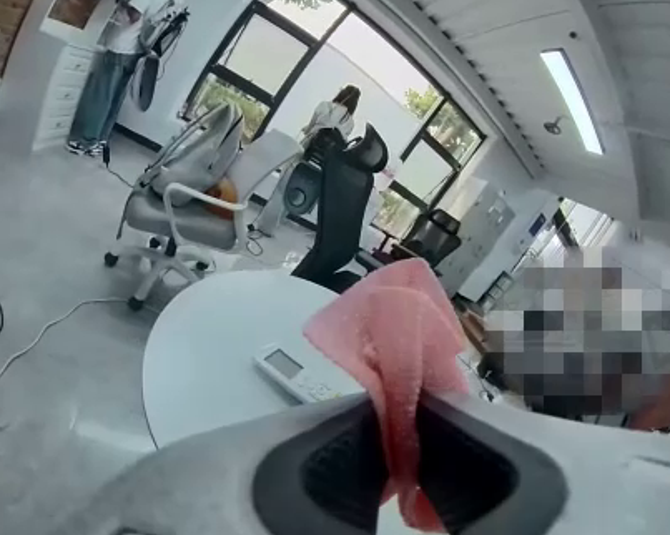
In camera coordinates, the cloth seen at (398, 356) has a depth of 0.09 metres.
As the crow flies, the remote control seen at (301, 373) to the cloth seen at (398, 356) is 0.27 metres.
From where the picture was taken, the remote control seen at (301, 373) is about 0.32 metres away.
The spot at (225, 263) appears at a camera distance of 1.65 metres.
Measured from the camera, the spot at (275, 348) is 0.34 metres away.
